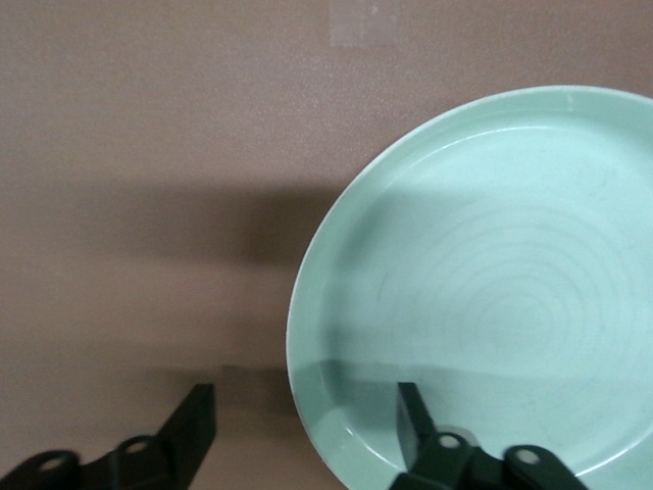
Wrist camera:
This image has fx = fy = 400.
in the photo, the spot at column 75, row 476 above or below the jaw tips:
below
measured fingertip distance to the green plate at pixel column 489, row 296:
8.6 cm
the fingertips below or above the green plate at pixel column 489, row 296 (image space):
below
